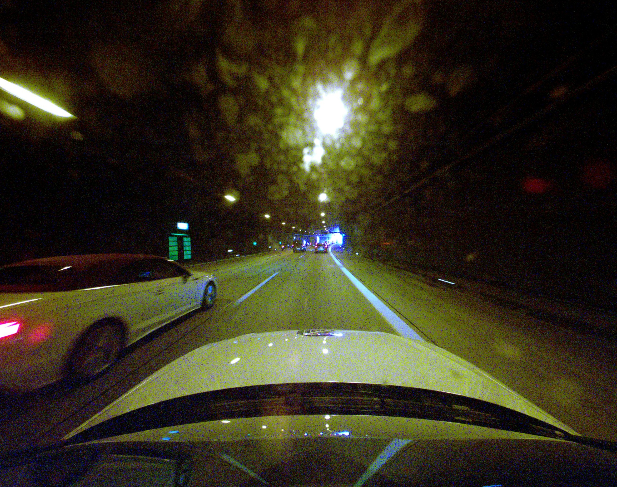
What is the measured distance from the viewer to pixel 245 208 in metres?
22.2

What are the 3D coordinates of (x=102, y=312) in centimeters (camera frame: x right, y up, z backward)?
(-245, -81, -268)

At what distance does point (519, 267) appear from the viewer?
5975 millimetres

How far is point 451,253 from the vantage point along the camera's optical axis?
896cm

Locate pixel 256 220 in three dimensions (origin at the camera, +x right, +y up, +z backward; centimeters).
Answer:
(-793, 307, -3236)

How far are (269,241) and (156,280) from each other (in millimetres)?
44224

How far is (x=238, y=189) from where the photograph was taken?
1462 centimetres

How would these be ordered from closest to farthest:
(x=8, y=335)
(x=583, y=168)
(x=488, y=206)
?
1. (x=8, y=335)
2. (x=583, y=168)
3. (x=488, y=206)

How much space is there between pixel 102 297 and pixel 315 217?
31757 millimetres

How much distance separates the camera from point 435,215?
33.3ft

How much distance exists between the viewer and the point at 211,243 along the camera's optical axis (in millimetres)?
23468

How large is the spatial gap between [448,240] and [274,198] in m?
12.6

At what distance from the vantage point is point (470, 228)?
25.3ft

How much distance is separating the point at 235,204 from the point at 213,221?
5.77 meters

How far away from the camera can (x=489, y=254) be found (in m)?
6.99

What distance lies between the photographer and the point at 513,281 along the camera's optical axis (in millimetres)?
6146

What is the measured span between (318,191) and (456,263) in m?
10.1

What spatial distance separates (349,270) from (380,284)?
13.2 ft

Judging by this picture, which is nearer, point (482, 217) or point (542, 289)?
point (542, 289)

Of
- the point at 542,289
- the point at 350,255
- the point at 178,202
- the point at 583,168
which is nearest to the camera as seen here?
the point at 583,168

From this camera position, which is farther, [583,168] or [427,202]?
[427,202]

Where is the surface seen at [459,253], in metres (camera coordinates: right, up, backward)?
(5.38, -0.41, -8.46)

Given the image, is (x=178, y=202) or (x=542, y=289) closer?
(x=542, y=289)
